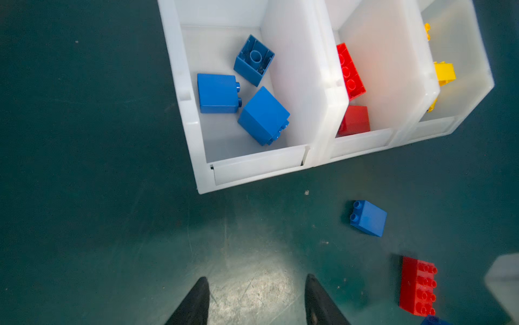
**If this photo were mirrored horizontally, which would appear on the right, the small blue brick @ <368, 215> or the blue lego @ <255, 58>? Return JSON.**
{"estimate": "the blue lego"}

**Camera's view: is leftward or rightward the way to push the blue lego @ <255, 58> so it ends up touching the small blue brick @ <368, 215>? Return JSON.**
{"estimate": "rightward"}

